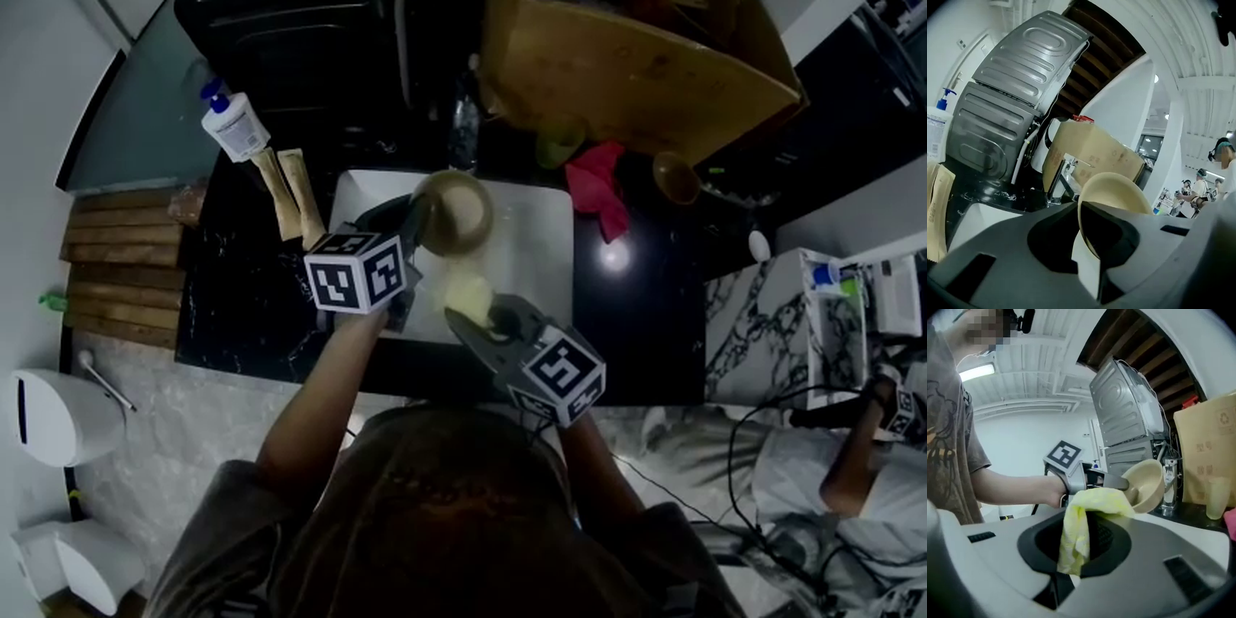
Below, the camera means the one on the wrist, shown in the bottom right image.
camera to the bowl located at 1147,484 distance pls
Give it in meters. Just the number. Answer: 0.17
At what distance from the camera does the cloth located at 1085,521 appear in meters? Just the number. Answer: 0.07
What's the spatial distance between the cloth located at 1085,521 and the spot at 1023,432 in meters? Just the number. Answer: 2.42
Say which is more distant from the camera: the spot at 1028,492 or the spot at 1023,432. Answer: spot at 1023,432
